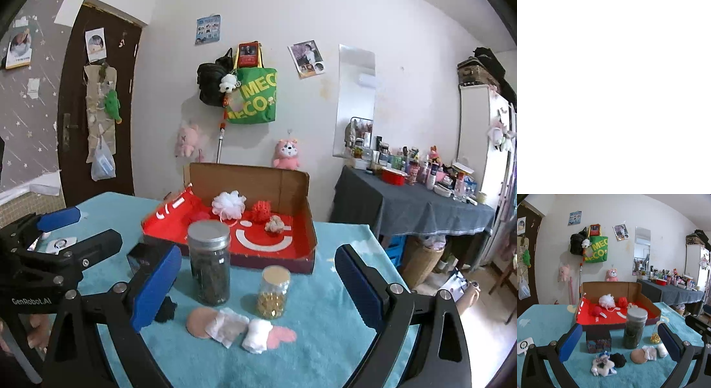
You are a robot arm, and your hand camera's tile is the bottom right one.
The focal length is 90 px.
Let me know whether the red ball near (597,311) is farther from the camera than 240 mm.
yes
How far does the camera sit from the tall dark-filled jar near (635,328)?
In this image, the depth of the tall dark-filled jar near (635,328) is roughly 218 mm.
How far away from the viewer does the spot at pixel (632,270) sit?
The camera depth at the spot at pixel (632,270) is 1443 mm.
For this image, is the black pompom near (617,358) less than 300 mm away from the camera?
yes
